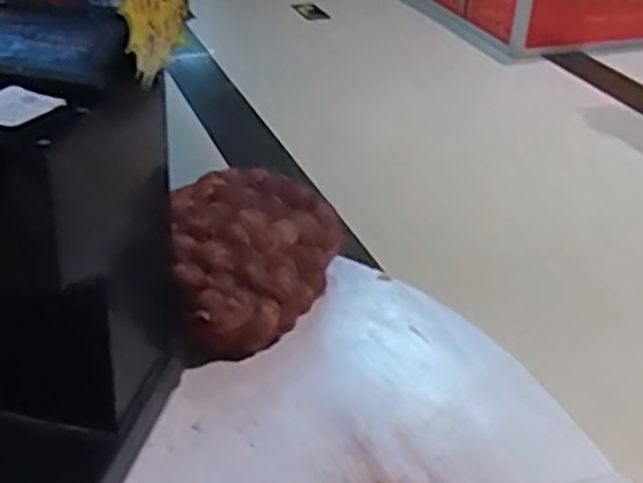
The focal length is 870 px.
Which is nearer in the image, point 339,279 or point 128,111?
point 128,111

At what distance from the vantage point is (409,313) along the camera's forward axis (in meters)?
1.106

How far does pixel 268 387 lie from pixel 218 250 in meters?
0.165

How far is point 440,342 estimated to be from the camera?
105.8 cm

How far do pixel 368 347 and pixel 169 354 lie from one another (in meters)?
0.242

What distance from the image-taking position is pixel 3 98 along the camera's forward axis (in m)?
0.663

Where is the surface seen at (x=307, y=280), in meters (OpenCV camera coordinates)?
(-0.017, 0.046, 1.035)

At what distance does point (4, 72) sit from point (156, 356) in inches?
14.02

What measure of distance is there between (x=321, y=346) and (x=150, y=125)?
0.382 metres

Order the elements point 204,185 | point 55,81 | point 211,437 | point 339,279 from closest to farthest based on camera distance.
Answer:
point 55,81 → point 211,437 → point 204,185 → point 339,279

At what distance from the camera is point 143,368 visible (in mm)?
881

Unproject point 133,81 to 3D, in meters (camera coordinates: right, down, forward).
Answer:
(-0.152, -0.129, 0.691)

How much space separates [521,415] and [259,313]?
302 millimetres

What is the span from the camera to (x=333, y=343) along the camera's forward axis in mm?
1055

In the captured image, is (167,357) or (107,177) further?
(167,357)

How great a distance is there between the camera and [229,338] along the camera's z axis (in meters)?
0.965

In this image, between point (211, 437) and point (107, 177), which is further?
point (211, 437)

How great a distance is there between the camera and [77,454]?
0.833 m

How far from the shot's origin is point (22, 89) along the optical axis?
2.207 ft

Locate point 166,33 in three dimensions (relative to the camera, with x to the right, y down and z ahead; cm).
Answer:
(-13.8, -18.5, 76.0)

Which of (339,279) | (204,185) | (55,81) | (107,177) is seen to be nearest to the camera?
(55,81)

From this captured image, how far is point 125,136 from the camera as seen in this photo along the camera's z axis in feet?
2.472

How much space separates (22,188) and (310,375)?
0.453 m
